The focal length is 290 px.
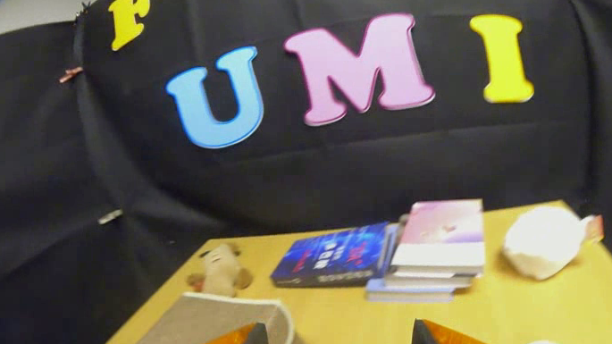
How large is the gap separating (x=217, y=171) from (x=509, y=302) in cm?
91.3

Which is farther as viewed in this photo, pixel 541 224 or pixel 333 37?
pixel 333 37

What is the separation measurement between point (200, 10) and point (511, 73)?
3.192 feet

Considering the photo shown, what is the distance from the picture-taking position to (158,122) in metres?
0.96

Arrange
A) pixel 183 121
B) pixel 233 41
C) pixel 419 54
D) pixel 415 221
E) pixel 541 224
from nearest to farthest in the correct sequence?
pixel 541 224
pixel 415 221
pixel 419 54
pixel 233 41
pixel 183 121

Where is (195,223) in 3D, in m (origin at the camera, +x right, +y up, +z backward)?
(-0.437, -0.218, -1.074)

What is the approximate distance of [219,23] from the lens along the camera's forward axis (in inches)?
31.14

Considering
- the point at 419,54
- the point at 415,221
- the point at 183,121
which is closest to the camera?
the point at 415,221

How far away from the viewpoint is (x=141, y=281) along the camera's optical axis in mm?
1003

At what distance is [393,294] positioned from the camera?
478 millimetres

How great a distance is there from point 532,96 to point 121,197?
59.26 inches

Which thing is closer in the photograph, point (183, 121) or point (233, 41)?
point (233, 41)

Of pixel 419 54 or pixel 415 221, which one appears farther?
pixel 419 54

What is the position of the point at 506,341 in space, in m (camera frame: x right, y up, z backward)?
(0.299, -0.289, -0.293)

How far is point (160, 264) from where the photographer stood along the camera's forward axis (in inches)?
41.52

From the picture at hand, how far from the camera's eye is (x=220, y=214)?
102.9 cm

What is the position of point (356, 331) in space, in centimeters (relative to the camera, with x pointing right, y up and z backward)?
(8.0, -31.5, -43.0)

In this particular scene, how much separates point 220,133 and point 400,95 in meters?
0.56

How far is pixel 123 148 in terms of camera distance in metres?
1.05

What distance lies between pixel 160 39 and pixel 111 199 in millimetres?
739

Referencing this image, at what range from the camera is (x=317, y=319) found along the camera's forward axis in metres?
0.49

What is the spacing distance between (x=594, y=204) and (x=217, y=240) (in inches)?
52.37

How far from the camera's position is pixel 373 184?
2.716 feet
